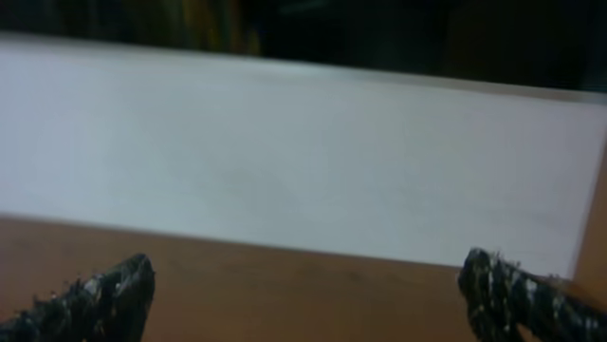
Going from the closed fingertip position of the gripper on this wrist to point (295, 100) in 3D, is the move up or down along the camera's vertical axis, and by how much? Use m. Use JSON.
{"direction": "up", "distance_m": 0.150}

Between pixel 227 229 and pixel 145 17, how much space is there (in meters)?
0.391

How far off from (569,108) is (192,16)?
0.633 meters

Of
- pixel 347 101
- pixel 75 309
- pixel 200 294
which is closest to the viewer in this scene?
pixel 75 309

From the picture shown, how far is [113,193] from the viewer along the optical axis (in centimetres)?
57.0

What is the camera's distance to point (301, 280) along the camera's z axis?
51.9 centimetres

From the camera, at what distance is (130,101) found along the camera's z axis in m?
0.524

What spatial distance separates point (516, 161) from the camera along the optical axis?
0.518 m

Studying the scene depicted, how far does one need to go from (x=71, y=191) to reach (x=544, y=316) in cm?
70.1

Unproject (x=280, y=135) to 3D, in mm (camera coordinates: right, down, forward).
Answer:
(-35, -58, 527)

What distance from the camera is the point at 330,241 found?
574mm

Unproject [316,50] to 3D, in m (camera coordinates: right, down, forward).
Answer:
(0.026, -0.199, 0.516)

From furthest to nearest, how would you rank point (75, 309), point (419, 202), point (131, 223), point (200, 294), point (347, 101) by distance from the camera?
point (131, 223), point (419, 202), point (347, 101), point (200, 294), point (75, 309)

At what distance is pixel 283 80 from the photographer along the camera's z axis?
50.9 centimetres

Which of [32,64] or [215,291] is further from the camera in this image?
[32,64]

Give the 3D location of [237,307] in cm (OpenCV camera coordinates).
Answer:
(-9.1, 19.7, 43.9)

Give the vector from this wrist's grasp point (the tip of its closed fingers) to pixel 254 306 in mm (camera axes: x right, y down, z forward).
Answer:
(-67, 163, 351)

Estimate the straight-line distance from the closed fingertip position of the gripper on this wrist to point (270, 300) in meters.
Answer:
0.402

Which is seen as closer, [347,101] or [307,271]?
[347,101]

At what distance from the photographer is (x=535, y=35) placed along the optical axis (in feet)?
1.627

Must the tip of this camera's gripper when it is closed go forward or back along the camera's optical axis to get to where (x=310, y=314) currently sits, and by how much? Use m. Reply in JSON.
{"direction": "forward", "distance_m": 0.345}

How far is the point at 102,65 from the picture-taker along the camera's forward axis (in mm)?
510

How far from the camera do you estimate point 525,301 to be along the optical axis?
7.2 cm

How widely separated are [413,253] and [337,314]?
0.208 metres

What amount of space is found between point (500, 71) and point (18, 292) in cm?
80.2

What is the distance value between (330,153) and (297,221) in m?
0.141
